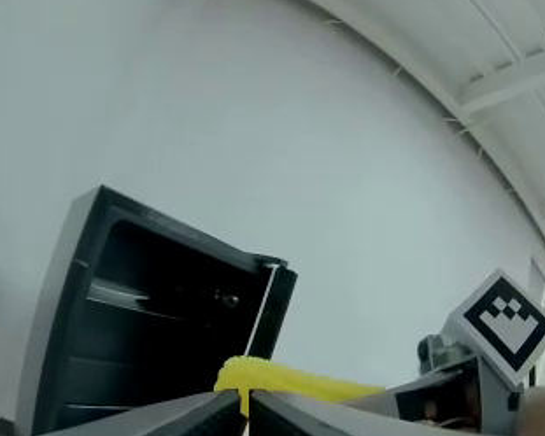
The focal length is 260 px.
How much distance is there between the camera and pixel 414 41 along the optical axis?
5.413 ft

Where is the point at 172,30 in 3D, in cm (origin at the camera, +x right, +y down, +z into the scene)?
(-47.9, -97.0, 117.3)

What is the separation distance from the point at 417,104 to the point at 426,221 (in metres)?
0.88

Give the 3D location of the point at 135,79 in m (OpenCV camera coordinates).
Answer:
(-0.605, -0.653, 1.072)

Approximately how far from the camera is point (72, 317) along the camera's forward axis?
11.11 inches

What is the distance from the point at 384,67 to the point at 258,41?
952 mm

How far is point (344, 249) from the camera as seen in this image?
141.0 centimetres

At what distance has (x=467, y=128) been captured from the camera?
2.00m

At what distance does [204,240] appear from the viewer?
1.457 ft

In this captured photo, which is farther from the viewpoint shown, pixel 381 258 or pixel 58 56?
pixel 381 258

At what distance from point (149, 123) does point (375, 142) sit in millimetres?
1277

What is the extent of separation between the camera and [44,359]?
249 millimetres

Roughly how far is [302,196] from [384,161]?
65.6 cm

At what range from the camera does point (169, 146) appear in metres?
1.11

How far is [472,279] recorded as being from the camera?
1905 millimetres

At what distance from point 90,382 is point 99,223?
53.1cm

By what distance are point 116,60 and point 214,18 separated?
60.3cm

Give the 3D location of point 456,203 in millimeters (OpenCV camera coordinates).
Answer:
(1436, -143, 1893)

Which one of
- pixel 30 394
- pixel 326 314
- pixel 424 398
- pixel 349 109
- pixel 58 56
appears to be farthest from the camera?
pixel 349 109

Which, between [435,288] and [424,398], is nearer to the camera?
[424,398]

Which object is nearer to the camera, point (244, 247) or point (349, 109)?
point (244, 247)

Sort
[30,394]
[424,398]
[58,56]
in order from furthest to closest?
[58,56]
[30,394]
[424,398]

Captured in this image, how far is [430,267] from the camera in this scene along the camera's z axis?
1687 millimetres
